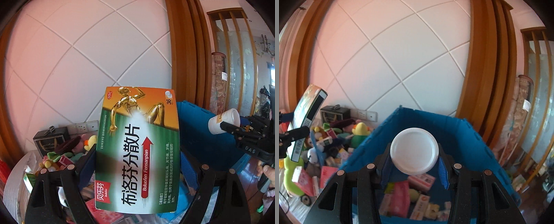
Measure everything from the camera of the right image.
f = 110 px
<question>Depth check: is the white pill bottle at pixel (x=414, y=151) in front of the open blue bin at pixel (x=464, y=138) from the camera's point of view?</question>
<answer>yes</answer>
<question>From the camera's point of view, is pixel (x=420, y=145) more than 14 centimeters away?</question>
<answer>no</answer>
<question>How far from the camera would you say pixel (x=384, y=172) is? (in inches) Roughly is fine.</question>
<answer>roughly 3 inches</answer>
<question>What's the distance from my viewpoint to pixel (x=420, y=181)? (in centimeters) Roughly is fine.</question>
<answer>roughly 42 centimeters</answer>
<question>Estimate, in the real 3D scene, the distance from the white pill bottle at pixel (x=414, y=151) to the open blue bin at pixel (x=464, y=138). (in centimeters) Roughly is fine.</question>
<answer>roughly 48 centimeters</answer>
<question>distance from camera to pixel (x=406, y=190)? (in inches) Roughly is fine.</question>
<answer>roughly 14 inches</answer>
